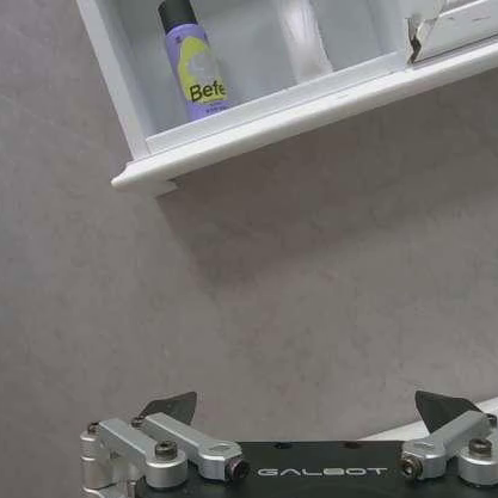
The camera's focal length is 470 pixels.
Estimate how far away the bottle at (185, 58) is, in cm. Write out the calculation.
Real span ≈ 3.1 cm
Edge pixels: (171, 64), (210, 49)
Apparent span = √((210 − 171)² + (64 − 49)²) = 42 px
Distance from the camera = focal length × real span / apparent span = 470 × 3.1 / 42 = 34.7 cm
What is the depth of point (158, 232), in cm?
40.7
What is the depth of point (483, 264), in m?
0.41
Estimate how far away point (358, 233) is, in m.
0.41
